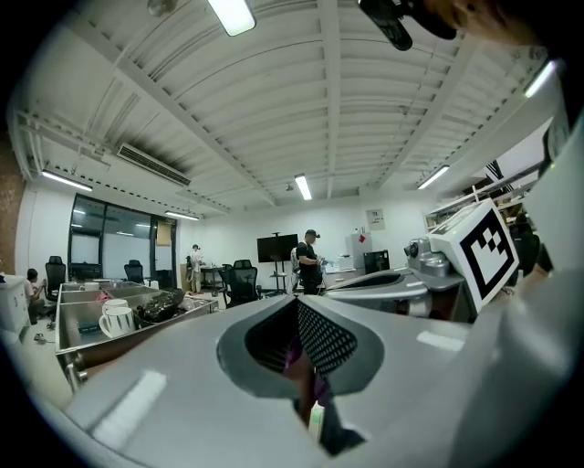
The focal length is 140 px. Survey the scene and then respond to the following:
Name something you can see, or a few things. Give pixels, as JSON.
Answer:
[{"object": "cloth", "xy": [295, 352]}]

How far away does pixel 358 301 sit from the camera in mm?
126

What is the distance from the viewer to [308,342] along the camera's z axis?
0.261 ft

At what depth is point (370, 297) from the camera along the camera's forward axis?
0.395ft

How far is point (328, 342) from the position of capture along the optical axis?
0.206ft

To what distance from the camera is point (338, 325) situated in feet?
0.189

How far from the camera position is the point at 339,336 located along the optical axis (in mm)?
56
